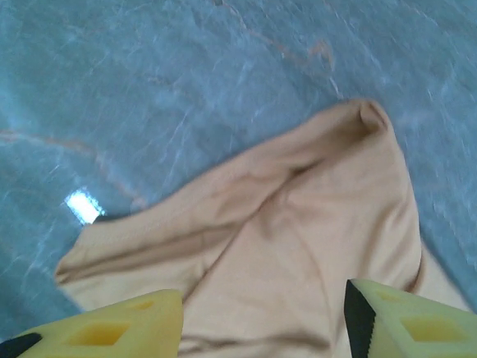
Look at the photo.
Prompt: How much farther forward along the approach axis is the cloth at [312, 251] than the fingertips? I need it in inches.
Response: 3.7 in.

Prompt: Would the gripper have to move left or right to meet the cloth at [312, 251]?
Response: Easy: right.

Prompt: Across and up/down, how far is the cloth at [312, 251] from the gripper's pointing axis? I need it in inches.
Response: Move the gripper 1.2 in right and 2.3 in down.

